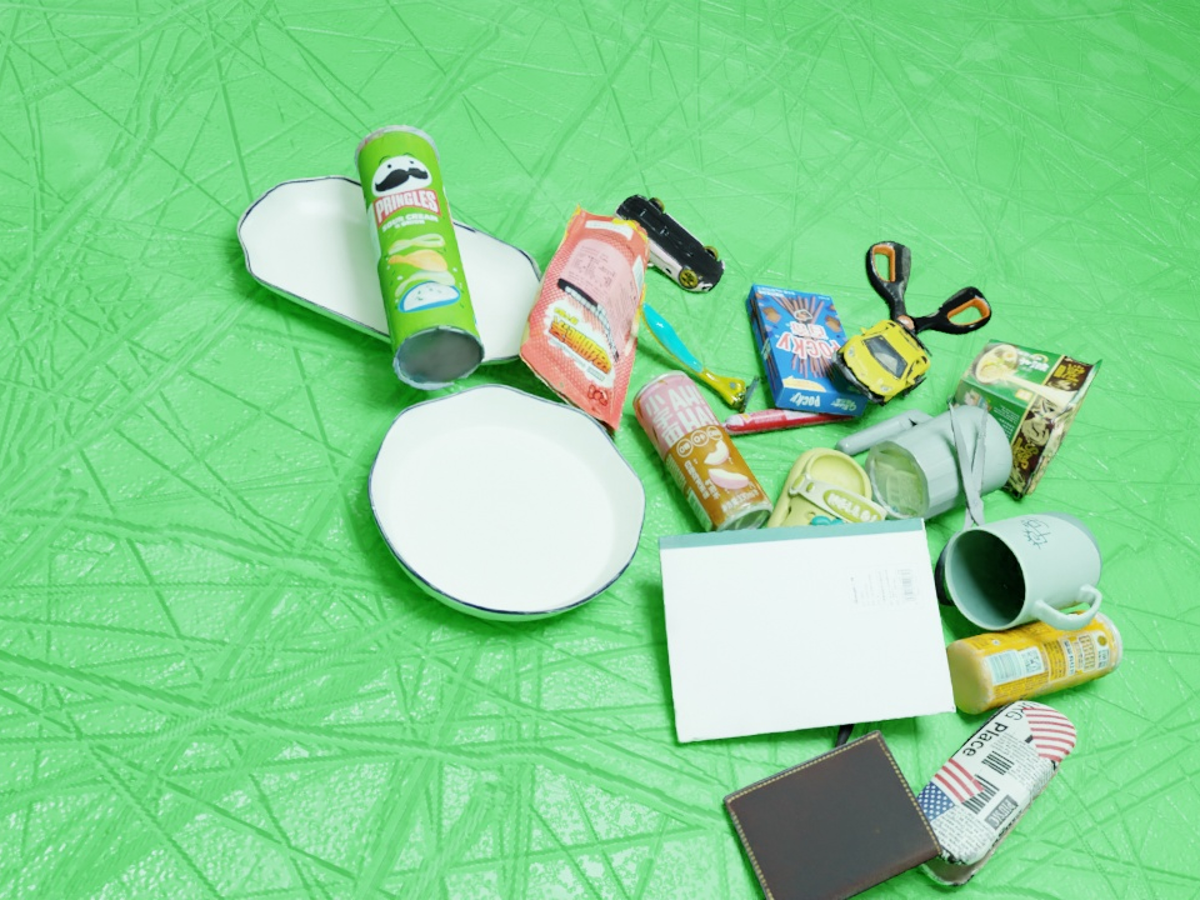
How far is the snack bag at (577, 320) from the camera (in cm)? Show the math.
Edges: (611, 217), (568, 402)
Physical size across the line of sight ≈ 16.4 cm
Apparent size = √((611 - 568)² + (402 - 217)²) = 190 px
Focal length ≈ 1150 px
Distance from the camera = focal length · physical size / apparent size = 1150 · 16.4 / 190 = 99.3 cm
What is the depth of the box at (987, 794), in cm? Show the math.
Edges: (1048, 705), (922, 868)
Physical size across the line of sight ≈ 14.8 cm
Apparent size = √((1048 - 922)² + (868 - 705)²) = 206 px
Distance from the camera = focal length · physical size / apparent size = 1150 · 14.8 / 206 = 82.6 cm
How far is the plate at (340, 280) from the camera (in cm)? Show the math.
Edges: (245, 211), (526, 323)
Physical size across the line of sight ≈ 25.8 cm
Apparent size = √((526 - 245)² + (323 - 211)²) = 302 px
Distance from the camera = focal length · physical size / apparent size = 1150 · 25.8 / 302 = 98.2 cm
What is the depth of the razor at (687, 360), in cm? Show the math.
Edges: (641, 311), (753, 390)
Physical size across the line of sight ≈ 12.2 cm
Apparent size = √((753 - 641)² + (390 - 311)²) = 137 px
Distance from the camera = focal length · physical size / apparent size = 1150 · 12.2 / 137 = 102.4 cm
